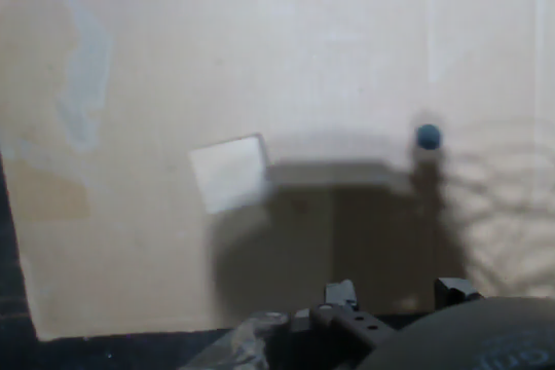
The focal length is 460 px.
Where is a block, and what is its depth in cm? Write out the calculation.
Position in the image: (228, 173)
Endpoints: (198, 183), (267, 164)
Size in pixels = sqrt((267 - 198)**2 + (183 - 164)**2) = 72 px
Actual size ~ 5.2 cm
Depth = focal length * actual size / size in pixels = 460 * 5.2 / 72 = 33.2 cm
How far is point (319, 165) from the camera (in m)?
0.39
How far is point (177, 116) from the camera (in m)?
0.38
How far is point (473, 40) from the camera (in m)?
0.37
